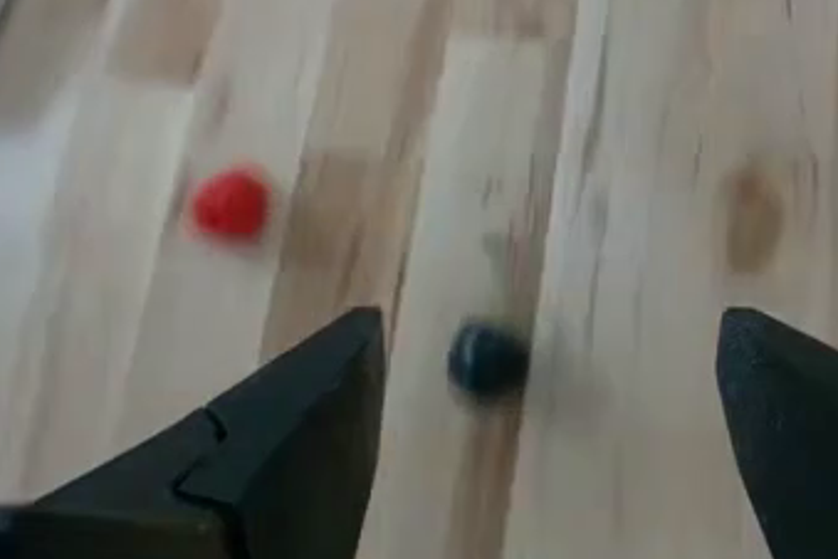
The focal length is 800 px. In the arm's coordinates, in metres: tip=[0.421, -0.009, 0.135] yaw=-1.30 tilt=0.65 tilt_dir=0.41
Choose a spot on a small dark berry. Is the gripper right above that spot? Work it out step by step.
Small dark berry: at (488, 359)
Where the gripper would land: (582, 407)
Offset right in the picture ~ -0.027 m
Offset up in the picture ~ 0.013 m
Picture right, in the arm's axes = (cos(yaw), sin(yaw)) = (cos(-1.30), sin(-1.30)) = (0.267, -0.964)
Picture up, in the arm's axes = (-sin(yaw), cos(yaw)) = (0.964, 0.267)
Move = offset right * picture right + offset up * picture up = -0.027 * (0.267, -0.964) + 0.013 * (0.964, 0.267) = (0.005, 0.029) m
New position = tip + move = (0.421, -0.009) + (0.005, 0.029) = (0.426, 0.020) m
Length of the move = sqrt(0.005**2 + 0.029**2) = 0.029 m
Lined up (within 0.02 m)? 0.029 >= 0.02, so no
